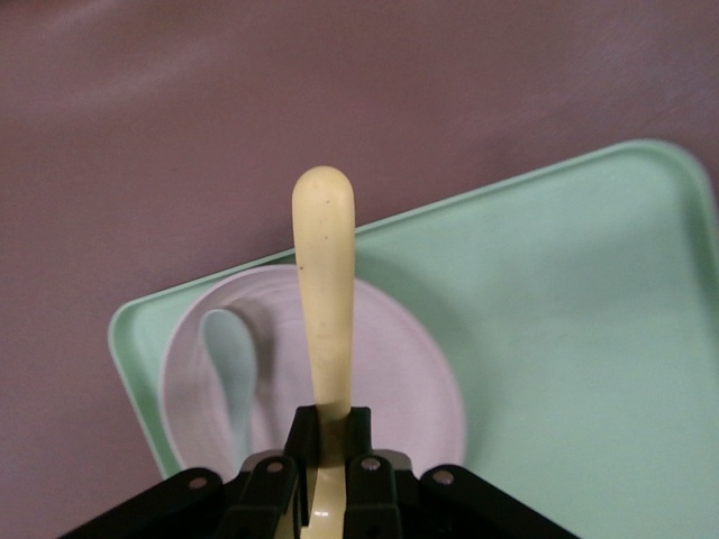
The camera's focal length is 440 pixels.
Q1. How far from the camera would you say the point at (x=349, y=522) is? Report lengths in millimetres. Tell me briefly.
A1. The camera is 87 mm from the point at (x=349, y=522).

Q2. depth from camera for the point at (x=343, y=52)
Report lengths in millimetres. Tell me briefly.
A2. Approximately 245 mm.

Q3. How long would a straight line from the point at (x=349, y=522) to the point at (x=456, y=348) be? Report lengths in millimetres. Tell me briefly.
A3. It's about 186 mm.

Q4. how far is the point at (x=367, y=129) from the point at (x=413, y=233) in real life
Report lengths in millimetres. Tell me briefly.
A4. Somewhere around 65 mm.

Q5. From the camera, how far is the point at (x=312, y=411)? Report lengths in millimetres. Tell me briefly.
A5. I'd say 154 mm.

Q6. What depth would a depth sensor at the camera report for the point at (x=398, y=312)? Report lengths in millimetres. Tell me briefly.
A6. Roughly 260 mm.

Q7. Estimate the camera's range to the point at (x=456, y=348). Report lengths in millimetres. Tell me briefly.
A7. That's 263 mm.

